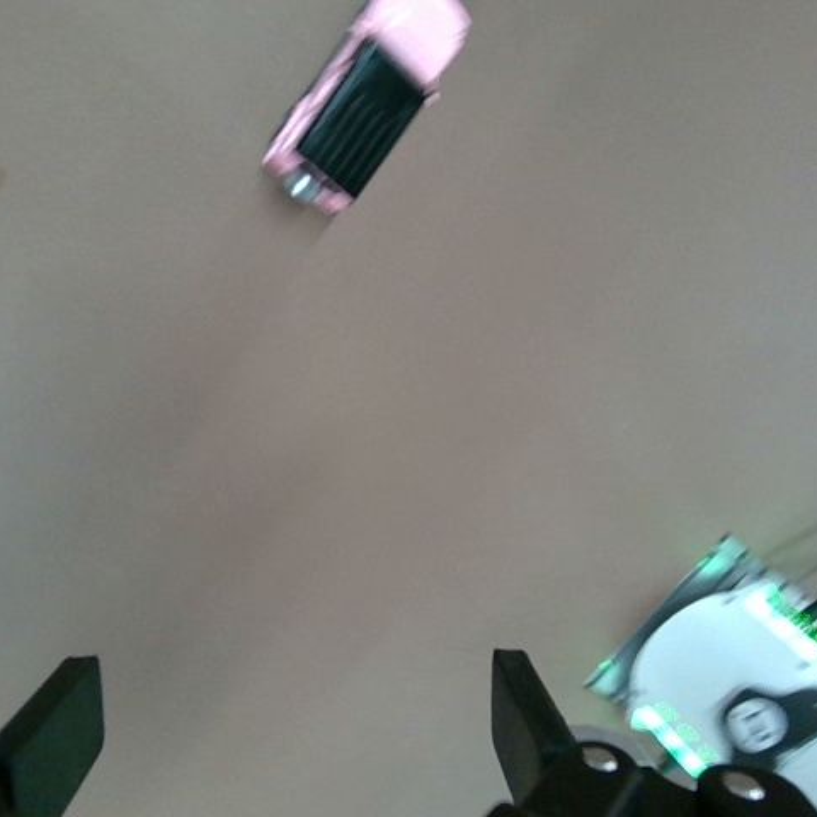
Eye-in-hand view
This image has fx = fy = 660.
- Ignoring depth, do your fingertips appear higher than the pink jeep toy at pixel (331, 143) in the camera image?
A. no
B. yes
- A. no
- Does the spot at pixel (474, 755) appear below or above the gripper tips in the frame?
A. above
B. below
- B. below
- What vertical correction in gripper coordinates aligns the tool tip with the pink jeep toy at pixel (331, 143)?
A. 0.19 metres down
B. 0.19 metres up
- B. 0.19 metres up
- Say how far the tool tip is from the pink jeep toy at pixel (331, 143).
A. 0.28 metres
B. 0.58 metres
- A. 0.28 metres
